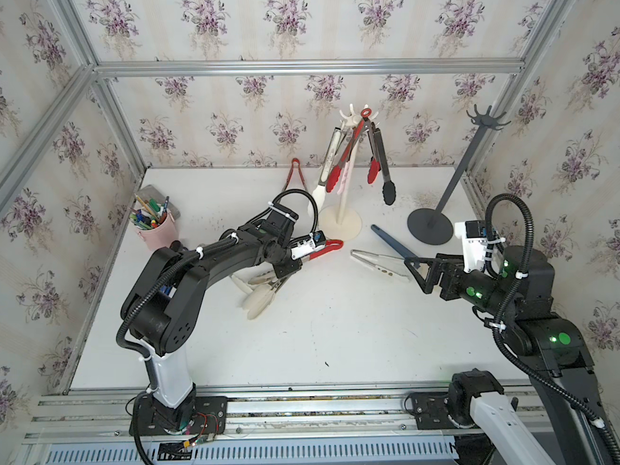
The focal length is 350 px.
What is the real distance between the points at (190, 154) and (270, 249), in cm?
68.0
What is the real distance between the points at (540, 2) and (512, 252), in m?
0.723
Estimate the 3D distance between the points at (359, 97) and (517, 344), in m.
0.812
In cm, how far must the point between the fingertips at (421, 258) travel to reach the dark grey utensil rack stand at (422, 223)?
43.0
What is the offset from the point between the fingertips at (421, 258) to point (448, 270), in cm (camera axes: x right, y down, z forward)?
1.0, 0.3, -10.2
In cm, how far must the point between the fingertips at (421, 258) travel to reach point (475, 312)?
13.9
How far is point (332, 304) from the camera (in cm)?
91.7
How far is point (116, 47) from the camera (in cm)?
93.4
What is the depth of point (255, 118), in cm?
112.8
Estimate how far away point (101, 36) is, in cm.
91.1
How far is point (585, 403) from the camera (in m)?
0.432
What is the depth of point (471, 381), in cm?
66.8
